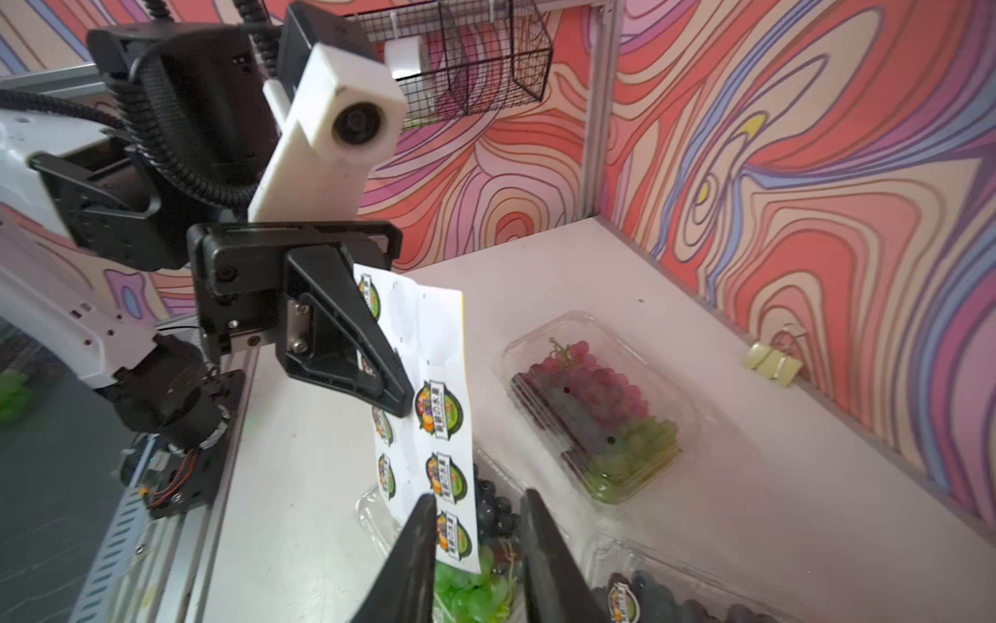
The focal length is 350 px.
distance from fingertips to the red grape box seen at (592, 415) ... 12.5 in
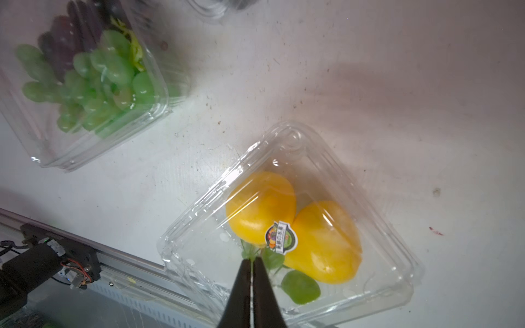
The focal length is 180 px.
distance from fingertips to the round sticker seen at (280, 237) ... 1.8 in
